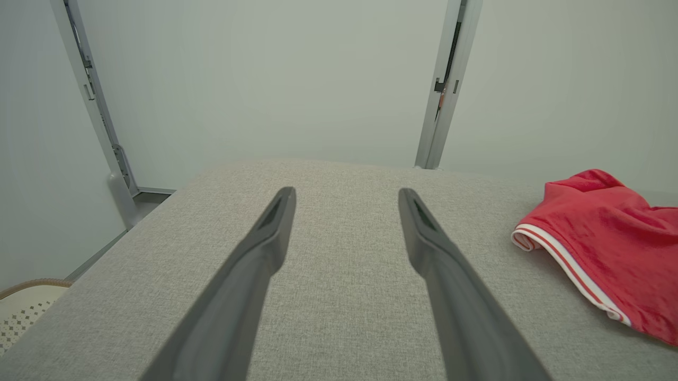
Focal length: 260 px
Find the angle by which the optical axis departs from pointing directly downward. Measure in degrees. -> 56 deg.
